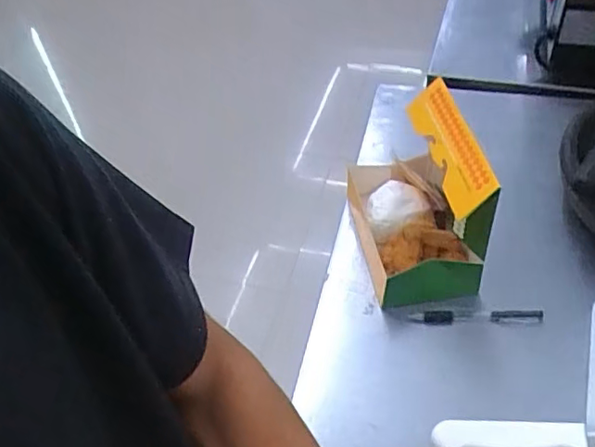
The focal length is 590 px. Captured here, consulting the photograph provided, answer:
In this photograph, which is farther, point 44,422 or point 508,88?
point 508,88

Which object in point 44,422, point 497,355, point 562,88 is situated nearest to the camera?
point 44,422

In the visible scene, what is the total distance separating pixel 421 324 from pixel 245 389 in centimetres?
28.6

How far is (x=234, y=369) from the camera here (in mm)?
387

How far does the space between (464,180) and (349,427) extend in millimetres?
253

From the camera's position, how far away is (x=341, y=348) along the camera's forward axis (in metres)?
0.604

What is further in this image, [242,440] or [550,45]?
[550,45]

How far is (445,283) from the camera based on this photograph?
2.036ft

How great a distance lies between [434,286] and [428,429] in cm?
15.8

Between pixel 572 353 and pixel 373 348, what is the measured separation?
0.616 ft

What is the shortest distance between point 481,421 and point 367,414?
0.332 ft

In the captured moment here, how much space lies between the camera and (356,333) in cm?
61.6

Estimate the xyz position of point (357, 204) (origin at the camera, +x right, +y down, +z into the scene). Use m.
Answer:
(0.071, -0.022, 0.696)

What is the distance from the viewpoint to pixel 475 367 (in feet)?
1.851

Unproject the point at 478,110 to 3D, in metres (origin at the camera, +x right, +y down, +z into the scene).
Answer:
(0.269, -0.167, 0.873)

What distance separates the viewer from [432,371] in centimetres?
56.7

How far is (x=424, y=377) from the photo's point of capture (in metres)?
0.562

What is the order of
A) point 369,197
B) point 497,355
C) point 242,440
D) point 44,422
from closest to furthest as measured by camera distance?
point 44,422 → point 242,440 → point 497,355 → point 369,197

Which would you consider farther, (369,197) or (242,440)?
(369,197)

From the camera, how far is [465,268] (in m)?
0.599

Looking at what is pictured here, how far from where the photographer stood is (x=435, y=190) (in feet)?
2.112

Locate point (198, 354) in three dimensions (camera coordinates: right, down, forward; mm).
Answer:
(-62, 82, 369)

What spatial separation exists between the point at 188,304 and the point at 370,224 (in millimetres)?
348
